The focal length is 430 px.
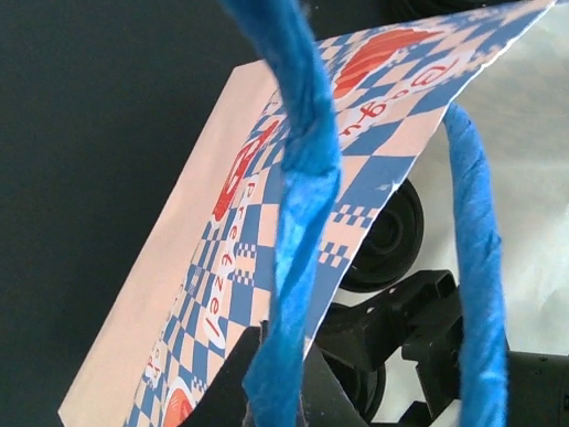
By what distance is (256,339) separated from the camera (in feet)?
0.276

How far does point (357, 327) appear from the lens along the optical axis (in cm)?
19.3

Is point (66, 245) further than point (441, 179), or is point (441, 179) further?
point (66, 245)

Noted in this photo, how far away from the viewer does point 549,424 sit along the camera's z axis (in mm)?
156

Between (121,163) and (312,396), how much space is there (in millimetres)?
364

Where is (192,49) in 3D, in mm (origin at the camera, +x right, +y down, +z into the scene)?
(-91, -162, 417)

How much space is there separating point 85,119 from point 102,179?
0.193 ft

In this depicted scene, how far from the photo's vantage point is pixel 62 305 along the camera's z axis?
1.190 feet

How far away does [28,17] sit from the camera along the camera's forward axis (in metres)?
0.395

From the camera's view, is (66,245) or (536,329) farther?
(66,245)

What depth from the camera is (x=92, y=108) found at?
392mm

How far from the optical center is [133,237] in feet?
1.252

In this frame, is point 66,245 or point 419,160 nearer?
point 419,160

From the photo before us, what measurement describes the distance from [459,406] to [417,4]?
0.392m

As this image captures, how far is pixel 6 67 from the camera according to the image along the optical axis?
38.4 centimetres

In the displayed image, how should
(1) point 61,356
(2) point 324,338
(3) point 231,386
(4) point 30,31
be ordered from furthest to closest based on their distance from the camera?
(4) point 30,31 → (1) point 61,356 → (2) point 324,338 → (3) point 231,386

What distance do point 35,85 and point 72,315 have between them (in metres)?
0.211

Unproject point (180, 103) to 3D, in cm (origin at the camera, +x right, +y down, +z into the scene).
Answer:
(-10.0, -10.5, 40.7)

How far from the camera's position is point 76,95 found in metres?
0.391

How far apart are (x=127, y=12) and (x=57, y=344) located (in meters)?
0.313

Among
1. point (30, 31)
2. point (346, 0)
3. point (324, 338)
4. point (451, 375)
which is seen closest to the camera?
point (451, 375)

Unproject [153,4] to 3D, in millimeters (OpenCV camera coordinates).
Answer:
(-130, -207, 418)

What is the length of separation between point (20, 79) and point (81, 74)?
5.4cm
